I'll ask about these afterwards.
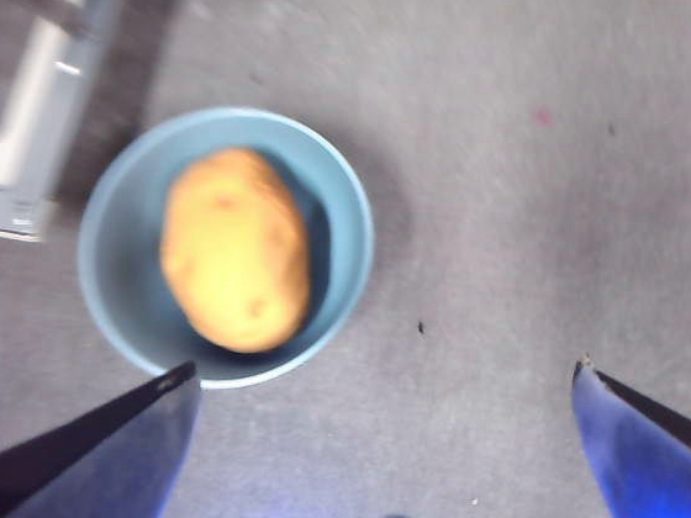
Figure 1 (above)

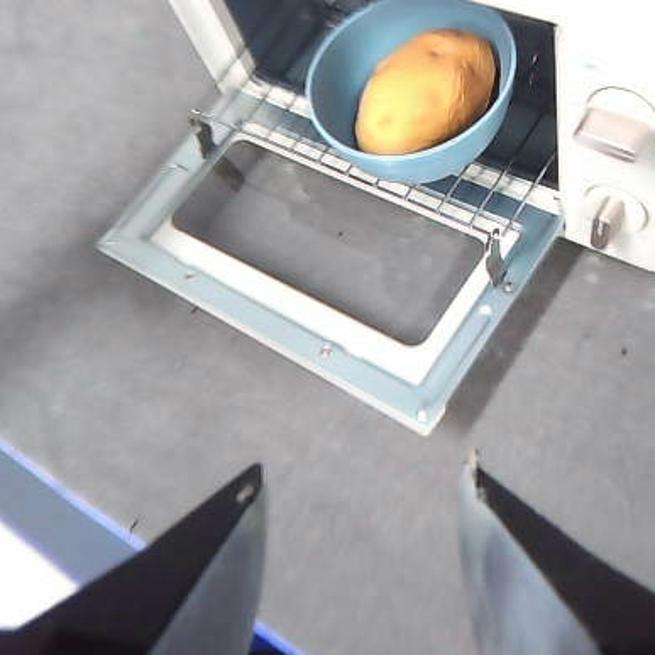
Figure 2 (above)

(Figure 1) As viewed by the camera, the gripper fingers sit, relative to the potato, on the right.
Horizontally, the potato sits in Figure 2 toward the right.
